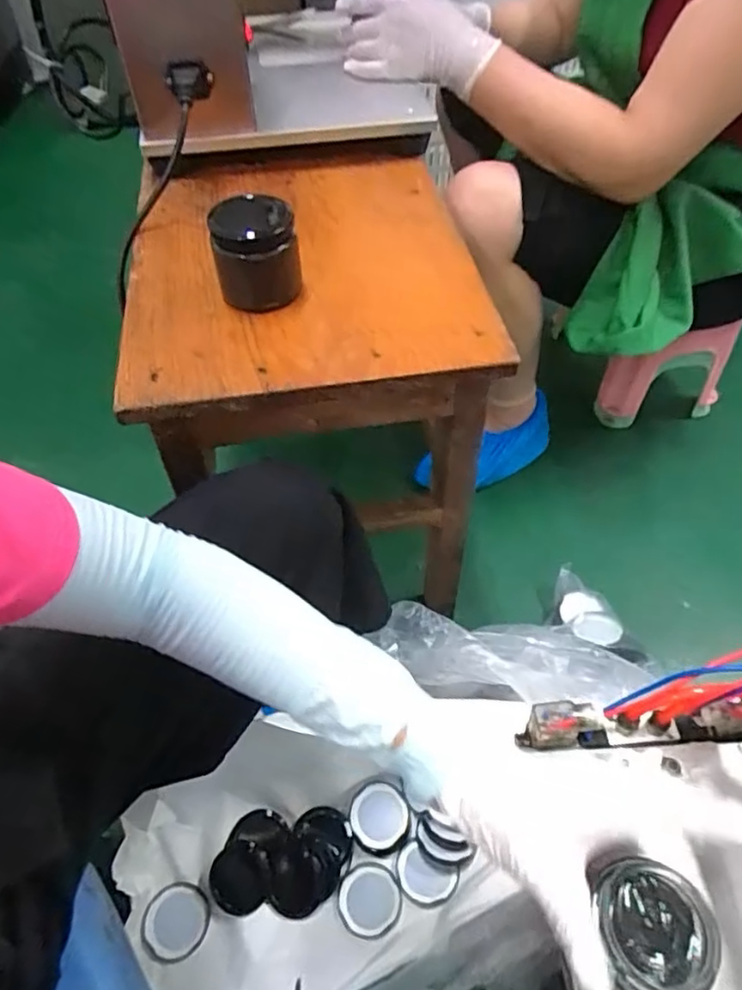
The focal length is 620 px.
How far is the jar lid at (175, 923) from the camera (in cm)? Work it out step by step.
Edge pixels: (173, 882), (173, 964)
True span ~ 8.4 cm
Span in the image = 964 - 882 = 82 px
Distance = focal length * true span / span in the image = 620 * 8.4 / 82 = 63.5 cm
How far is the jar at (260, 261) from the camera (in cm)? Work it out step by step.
Edge pixels: (254, 194), (254, 313)
True span ~ 9.6 cm
Span in the image = 313 - 194 = 119 px
Distance = focal length * true span / span in the image = 620 * 9.6 / 119 = 50.0 cm
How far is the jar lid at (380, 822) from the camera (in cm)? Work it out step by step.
Edge pixels: (378, 780), (378, 855)
True span ~ 8.3 cm
Span in the image = 855 - 780 = 75 px
Distance = focal length * true span / span in the image = 620 * 8.3 / 75 = 68.6 cm
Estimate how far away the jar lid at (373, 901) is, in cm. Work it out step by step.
Edge pixels: (369, 862), (369, 939)
True span ~ 8.1 cm
Span in the image = 939 - 862 = 77 px
Distance = focal length * true span / span in the image = 620 * 8.1 / 77 = 65.2 cm
